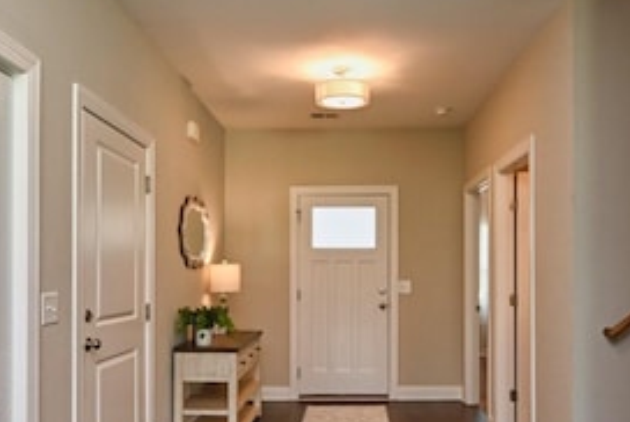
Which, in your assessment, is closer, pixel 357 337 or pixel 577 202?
pixel 577 202

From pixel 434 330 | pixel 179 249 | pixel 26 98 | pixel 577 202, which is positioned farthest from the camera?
pixel 434 330

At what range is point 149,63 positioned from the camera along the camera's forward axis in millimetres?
4266

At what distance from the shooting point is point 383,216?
6.83 m

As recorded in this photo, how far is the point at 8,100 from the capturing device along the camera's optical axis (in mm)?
2648

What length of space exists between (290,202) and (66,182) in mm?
3903

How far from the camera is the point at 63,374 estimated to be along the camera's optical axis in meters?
2.92

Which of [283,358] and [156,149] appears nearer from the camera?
[156,149]

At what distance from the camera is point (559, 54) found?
12.1 ft

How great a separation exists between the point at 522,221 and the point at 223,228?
2.89 meters

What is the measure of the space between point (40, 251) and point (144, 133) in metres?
1.55

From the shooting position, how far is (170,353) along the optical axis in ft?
15.2

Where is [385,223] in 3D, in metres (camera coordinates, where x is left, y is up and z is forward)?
(-0.68, -0.14, 6.81)

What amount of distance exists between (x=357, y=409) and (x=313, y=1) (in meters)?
3.81

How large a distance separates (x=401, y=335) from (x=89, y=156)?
13.6 ft

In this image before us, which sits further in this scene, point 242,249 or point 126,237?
point 242,249

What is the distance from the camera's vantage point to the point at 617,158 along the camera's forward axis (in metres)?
3.45

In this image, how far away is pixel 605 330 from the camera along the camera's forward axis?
3359 millimetres

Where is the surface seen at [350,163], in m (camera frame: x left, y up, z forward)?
(-0.35, 0.43, 6.85)

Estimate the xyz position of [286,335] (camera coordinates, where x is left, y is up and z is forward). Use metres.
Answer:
(0.27, -1.19, 6.77)

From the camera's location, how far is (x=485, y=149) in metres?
5.63

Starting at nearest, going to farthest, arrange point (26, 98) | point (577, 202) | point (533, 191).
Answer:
point (26, 98) < point (577, 202) < point (533, 191)

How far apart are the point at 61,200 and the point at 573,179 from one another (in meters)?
2.33
